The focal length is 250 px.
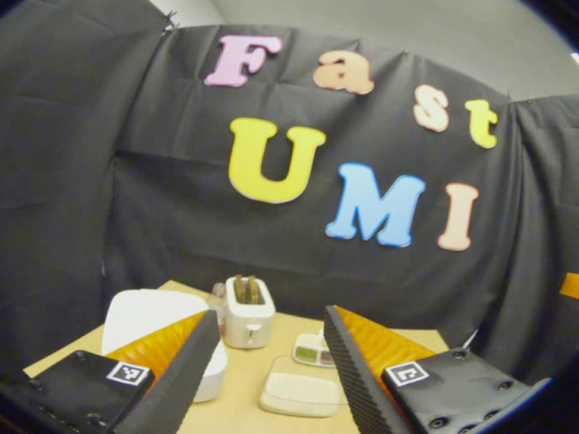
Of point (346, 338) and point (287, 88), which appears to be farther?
point (287, 88)

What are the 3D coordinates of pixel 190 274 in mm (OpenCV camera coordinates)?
(-370, 251, 844)

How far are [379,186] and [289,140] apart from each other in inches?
13.92

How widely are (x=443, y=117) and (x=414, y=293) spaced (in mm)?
784

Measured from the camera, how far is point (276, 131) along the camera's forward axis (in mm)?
781

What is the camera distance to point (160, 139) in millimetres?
789

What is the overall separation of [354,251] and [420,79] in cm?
81.3

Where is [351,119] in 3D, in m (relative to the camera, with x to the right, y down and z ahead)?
(0.223, -0.382, 0.765)

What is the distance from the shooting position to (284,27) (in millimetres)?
737

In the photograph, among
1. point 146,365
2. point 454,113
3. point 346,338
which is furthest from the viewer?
point 454,113

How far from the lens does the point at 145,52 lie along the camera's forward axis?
746 mm

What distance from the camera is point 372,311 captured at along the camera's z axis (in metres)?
0.85

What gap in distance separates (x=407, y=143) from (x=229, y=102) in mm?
670

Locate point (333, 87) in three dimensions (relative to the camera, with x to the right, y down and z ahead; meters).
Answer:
(0.170, -0.529, 0.756)

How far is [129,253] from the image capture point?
834mm

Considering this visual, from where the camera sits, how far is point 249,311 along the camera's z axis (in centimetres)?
59.8

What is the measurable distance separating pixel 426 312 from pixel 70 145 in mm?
1581

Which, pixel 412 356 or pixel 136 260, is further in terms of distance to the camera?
pixel 136 260

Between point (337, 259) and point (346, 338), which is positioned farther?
point (337, 259)

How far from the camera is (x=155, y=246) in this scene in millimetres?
827

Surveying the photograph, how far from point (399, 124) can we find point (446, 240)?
0.52 m

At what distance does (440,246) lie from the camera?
791mm

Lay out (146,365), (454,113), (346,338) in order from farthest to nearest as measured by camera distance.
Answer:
1. (454,113)
2. (346,338)
3. (146,365)
